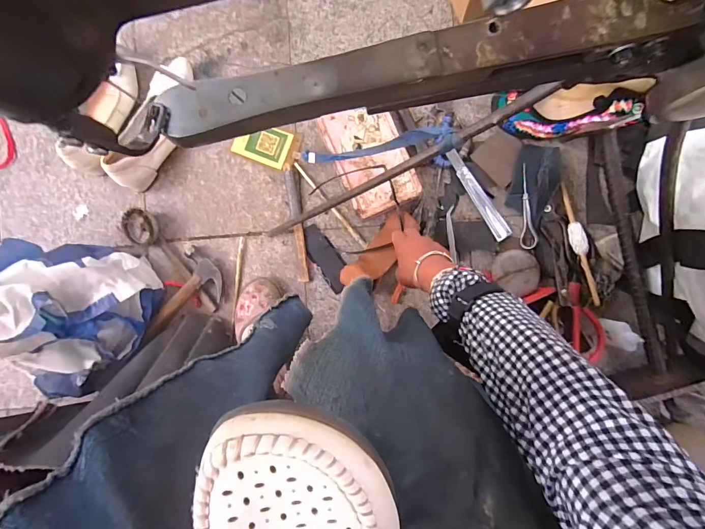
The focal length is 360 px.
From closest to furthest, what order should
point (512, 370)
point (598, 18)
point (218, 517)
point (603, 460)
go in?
point (218, 517)
point (598, 18)
point (603, 460)
point (512, 370)

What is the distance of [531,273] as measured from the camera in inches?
22.65

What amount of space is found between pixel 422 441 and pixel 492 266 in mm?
417

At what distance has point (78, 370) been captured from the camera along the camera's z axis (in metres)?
0.544

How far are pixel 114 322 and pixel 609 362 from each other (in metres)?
0.794

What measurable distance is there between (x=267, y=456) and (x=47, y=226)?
2.485ft

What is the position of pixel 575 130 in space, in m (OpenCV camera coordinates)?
(0.356, -0.214, 0.572)

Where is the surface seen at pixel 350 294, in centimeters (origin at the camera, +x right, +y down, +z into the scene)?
(-0.2, 3.3, 38.7)

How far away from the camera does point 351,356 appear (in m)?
0.273

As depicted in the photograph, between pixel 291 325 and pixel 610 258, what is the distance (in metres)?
0.508

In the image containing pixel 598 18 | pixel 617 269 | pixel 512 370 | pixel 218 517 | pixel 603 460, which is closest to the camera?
pixel 218 517

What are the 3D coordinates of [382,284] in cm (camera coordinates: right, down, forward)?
(5.3, 3.4, 62.4)

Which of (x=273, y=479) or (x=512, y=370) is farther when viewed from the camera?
(x=512, y=370)

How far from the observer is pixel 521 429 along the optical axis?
0.274m

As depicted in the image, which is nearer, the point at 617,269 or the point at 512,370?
the point at 512,370

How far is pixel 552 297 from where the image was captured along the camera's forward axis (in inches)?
21.46

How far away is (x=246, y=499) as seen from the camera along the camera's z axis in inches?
5.93

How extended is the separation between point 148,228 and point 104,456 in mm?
488

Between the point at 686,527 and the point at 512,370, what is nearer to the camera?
the point at 686,527

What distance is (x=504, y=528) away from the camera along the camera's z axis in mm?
237

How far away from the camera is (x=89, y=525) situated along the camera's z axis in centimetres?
19.6

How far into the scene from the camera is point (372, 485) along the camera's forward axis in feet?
0.542

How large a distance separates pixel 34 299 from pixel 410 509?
59.2cm
